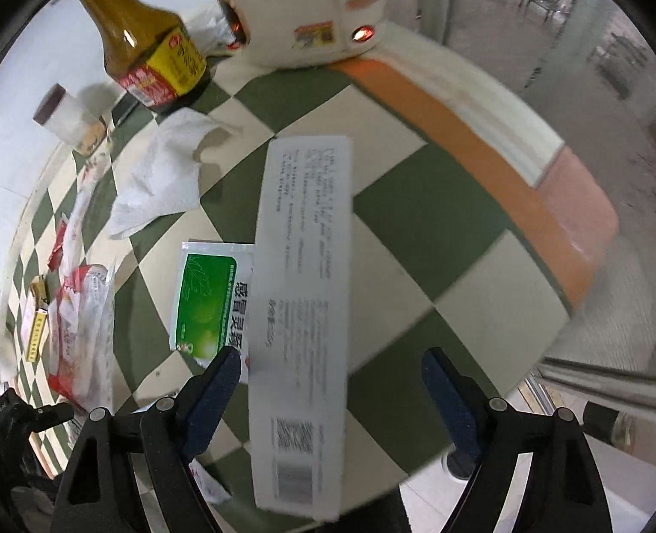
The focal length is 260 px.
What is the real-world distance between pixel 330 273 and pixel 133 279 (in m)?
0.165

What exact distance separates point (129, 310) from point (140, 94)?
0.697 feet

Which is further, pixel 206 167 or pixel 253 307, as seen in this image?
pixel 206 167

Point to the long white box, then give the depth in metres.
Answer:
(301, 322), 0.140 metres

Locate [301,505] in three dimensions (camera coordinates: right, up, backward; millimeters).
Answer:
(-17, -145, -113)

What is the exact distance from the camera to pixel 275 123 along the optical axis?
0.186 m

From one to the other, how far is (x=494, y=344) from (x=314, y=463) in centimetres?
12.6

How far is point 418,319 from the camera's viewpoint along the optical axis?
14.0 cm

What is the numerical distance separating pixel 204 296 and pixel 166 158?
14.1cm

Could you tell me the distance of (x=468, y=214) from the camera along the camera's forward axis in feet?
0.486

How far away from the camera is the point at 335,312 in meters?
0.143

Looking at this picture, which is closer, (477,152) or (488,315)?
(488,315)

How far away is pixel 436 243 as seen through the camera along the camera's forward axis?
0.484ft

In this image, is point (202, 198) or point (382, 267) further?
point (202, 198)

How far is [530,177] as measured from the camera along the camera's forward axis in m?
0.148

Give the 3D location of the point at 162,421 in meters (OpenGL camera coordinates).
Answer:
(-0.050, -0.045, -0.058)

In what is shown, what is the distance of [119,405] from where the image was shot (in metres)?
0.155

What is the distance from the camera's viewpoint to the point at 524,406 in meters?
0.760
